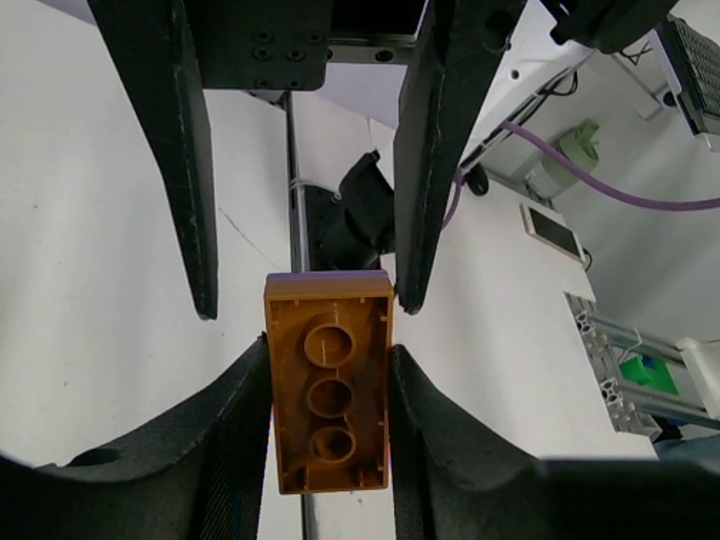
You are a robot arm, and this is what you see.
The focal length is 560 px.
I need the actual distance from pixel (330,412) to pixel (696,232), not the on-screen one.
about 145.0 centimetres
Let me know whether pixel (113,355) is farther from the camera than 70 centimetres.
nope
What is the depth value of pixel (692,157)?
about 117.3 centimetres
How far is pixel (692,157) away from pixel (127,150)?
about 111.6 centimetres
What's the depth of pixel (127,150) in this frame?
about 56.8 centimetres
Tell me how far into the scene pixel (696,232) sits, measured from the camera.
about 134.2 centimetres
